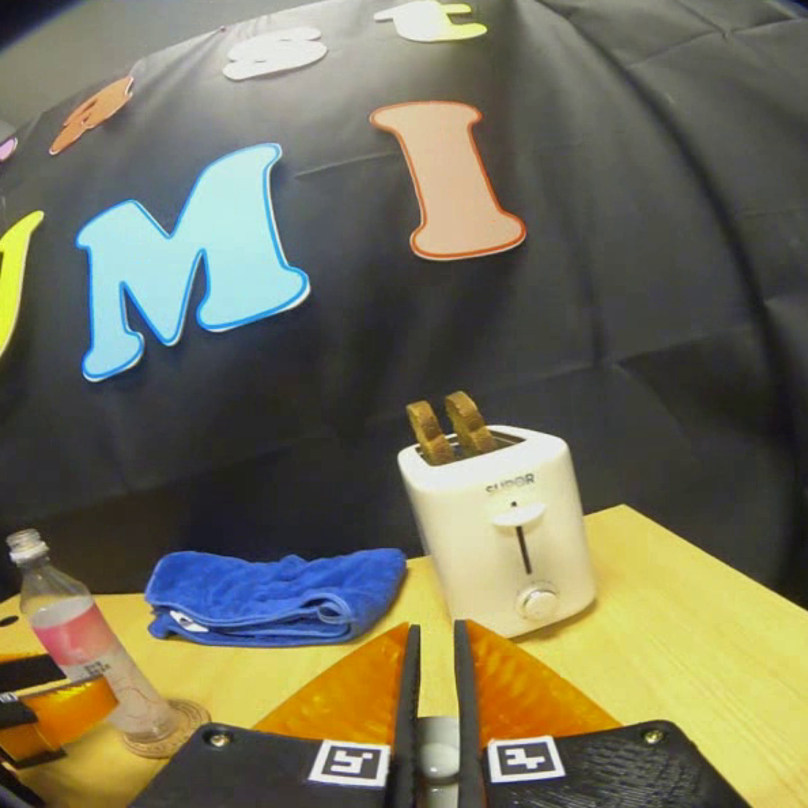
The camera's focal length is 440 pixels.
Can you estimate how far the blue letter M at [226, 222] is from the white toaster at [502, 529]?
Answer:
20.7 inches
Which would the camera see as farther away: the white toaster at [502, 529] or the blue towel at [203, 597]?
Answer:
The blue towel
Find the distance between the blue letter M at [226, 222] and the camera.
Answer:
18.0 inches
